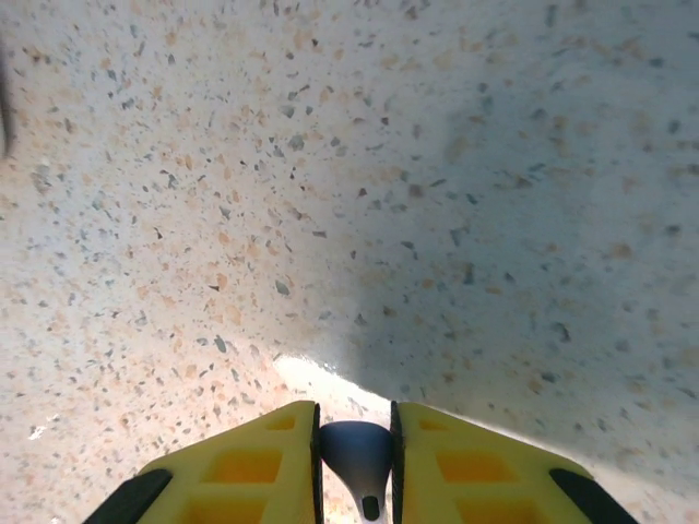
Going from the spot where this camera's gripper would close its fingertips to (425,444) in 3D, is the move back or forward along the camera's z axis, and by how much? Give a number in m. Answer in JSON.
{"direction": "back", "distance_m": 0.023}

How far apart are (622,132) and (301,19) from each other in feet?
0.219

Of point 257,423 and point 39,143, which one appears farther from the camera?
point 39,143

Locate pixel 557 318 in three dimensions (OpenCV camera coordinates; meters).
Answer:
(0.042, 0.011, 0.087)

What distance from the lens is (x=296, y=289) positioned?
10.5 centimetres

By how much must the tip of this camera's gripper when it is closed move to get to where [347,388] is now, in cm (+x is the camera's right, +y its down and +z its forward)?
(-0.2, -0.4, 1.4)

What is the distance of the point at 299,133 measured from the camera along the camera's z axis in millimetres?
96

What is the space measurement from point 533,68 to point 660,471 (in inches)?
3.35

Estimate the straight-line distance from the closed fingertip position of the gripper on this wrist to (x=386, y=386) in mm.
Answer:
14

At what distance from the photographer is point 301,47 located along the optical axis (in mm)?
91

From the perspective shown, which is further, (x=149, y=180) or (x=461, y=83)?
(x=149, y=180)

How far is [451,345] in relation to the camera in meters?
0.096

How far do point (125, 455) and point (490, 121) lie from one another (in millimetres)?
150

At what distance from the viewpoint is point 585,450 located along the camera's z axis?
0.092m

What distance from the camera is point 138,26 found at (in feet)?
0.336

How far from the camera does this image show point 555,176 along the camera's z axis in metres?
0.081

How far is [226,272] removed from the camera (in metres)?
0.111

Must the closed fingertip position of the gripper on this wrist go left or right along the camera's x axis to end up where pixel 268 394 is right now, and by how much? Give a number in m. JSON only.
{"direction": "left", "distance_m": 0.024}

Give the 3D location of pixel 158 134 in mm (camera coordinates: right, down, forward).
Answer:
(-49, -33, 108)

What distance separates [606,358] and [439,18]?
0.246 feet

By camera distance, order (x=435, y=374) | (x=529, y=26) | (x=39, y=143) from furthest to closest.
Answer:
(x=39, y=143)
(x=435, y=374)
(x=529, y=26)

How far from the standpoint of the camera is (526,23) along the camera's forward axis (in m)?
0.077

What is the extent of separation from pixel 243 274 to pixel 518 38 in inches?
3.13

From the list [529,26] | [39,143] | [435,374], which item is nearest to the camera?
[529,26]

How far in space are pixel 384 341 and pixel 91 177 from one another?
0.303ft

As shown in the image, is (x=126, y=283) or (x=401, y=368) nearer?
(x=401, y=368)

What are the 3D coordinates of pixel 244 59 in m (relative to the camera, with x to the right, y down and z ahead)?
(-0.024, -0.047, 0.096)
